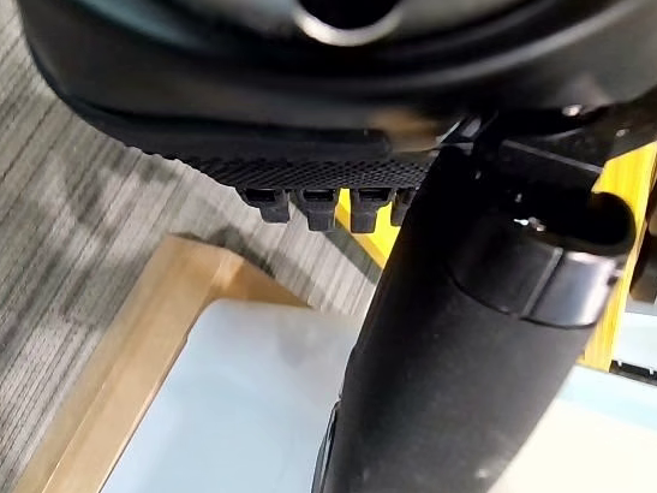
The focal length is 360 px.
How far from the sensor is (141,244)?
1.839ft

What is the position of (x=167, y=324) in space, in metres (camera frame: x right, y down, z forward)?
(-0.208, 0.100, 0.479)

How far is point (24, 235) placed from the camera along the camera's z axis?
1.515 feet

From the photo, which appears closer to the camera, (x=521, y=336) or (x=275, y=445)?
(x=521, y=336)

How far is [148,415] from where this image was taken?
0.424 metres

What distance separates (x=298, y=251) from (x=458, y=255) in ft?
2.439

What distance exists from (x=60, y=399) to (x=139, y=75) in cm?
62.3

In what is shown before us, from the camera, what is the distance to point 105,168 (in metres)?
0.513

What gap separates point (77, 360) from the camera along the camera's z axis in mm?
521

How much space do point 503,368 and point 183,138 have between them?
0.073 m

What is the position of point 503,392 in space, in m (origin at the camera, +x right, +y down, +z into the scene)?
(0.036, 0.030, 0.073)

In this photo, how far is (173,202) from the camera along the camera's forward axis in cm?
58.7

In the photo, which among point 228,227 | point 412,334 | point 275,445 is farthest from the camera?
point 228,227

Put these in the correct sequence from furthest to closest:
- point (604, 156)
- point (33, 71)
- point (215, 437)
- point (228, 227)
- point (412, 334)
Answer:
point (228, 227), point (33, 71), point (215, 437), point (412, 334), point (604, 156)

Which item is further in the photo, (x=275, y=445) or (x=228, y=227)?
(x=228, y=227)

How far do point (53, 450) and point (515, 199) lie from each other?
63.6cm

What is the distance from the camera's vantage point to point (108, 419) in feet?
1.490

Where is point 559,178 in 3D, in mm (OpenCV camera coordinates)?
(39, -11, 60)

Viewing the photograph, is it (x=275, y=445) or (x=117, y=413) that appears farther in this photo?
(x=117, y=413)

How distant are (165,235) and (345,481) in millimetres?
554

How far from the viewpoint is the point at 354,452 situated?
9.6cm

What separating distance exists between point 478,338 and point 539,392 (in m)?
0.018

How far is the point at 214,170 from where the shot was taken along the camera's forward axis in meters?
0.095
